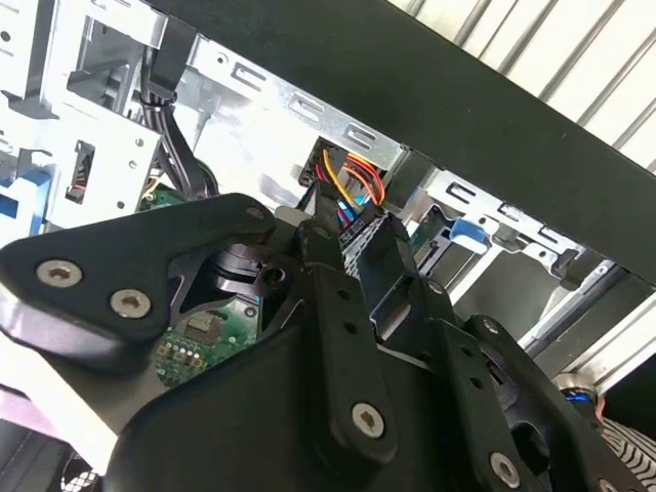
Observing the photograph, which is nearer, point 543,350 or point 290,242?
point 290,242

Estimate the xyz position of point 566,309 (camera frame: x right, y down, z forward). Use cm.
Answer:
(11.4, 3.1, 19.2)

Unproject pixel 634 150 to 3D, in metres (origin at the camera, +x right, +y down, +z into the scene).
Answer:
(0.253, -0.077, 0.329)

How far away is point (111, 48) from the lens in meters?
0.156

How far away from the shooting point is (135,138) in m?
0.157

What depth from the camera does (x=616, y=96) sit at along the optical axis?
310 millimetres

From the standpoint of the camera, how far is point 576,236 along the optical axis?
0.540ft

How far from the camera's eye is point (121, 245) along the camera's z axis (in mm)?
77

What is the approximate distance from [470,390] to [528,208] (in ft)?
0.335

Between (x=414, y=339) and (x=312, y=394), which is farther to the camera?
(x=414, y=339)

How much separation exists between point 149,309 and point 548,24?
1.086 ft

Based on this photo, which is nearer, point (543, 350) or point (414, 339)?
point (414, 339)

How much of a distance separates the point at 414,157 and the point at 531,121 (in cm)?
4.2

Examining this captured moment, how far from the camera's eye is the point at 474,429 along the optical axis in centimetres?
7.1

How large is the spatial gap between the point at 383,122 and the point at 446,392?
0.311ft

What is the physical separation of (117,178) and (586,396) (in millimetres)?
498

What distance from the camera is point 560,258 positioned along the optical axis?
7.31 inches

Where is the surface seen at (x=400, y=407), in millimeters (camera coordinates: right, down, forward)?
(14, 31, 78)

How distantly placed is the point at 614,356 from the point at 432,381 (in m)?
0.469

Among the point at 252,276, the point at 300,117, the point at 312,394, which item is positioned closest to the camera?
the point at 312,394

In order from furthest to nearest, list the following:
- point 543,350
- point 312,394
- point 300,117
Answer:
1. point 543,350
2. point 300,117
3. point 312,394

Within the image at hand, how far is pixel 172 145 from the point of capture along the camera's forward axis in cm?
19.4

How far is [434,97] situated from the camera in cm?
13.8
